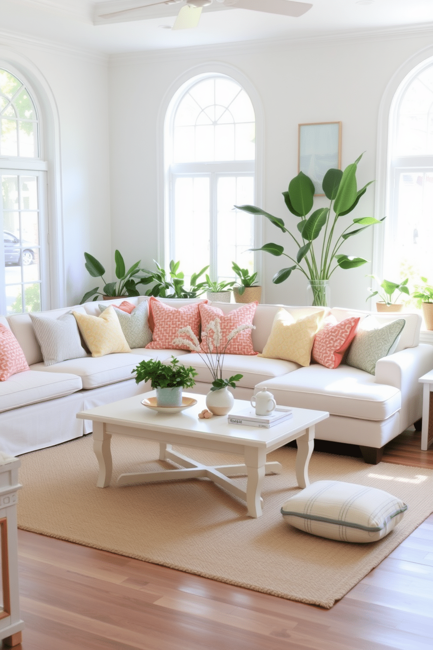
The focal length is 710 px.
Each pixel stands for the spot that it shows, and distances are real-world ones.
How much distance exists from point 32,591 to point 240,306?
3.28 m

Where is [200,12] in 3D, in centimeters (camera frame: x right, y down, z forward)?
(-9, -177, 402)

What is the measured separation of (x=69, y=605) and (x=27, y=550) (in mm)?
570

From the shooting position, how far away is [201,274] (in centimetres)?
701

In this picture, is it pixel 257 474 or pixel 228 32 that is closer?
pixel 257 474

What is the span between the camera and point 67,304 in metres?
6.93

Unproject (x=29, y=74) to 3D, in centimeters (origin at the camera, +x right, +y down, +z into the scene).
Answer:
(-168, -225, 640)

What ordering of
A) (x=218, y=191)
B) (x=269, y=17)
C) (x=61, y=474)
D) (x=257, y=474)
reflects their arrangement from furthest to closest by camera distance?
(x=218, y=191) > (x=269, y=17) > (x=61, y=474) > (x=257, y=474)

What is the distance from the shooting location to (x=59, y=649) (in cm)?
241

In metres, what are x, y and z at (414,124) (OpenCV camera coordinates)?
(1.67, -1.69, 6.01)

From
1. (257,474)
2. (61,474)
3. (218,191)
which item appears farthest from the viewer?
(218,191)

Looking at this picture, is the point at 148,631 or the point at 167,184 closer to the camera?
the point at 148,631

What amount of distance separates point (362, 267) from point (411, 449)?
201 centimetres

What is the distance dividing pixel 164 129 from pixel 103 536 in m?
4.71

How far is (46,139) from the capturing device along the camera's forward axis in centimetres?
666

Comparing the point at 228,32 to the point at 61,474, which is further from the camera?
the point at 228,32

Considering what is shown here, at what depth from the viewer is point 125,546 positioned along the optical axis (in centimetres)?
320

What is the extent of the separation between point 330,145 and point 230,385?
3.19 metres

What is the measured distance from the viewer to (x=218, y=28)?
19.6ft

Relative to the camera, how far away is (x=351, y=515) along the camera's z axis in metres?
3.17

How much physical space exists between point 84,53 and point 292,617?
5813 millimetres

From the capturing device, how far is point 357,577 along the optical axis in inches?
114

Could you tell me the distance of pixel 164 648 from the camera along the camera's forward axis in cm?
241
